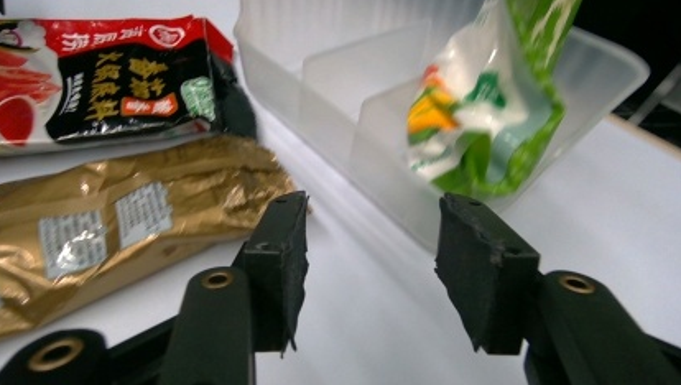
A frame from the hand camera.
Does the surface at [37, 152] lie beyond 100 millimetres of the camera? yes
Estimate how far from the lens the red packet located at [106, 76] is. about 23.7 centimetres
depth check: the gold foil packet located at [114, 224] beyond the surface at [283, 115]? no
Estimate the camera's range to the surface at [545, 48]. about 15.6 centimetres
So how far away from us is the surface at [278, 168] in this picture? about 21.2 centimetres
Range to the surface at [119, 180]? about 18.2 centimetres
